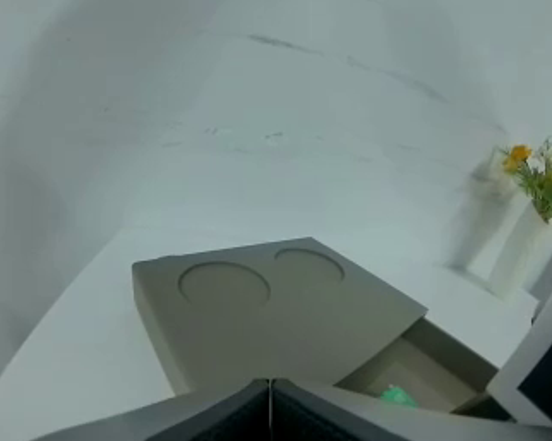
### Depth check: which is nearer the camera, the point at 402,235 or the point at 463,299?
the point at 463,299

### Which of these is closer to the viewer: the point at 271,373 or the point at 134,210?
the point at 271,373

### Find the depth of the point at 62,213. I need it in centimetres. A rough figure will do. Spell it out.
thirty-four centimetres

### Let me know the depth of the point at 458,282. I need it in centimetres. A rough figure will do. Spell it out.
forty-two centimetres

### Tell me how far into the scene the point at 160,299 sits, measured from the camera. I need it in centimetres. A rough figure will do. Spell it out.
sixteen centimetres

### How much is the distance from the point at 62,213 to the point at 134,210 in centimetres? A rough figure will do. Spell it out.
twelve centimetres

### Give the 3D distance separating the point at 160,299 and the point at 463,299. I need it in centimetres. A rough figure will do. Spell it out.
forty-five centimetres

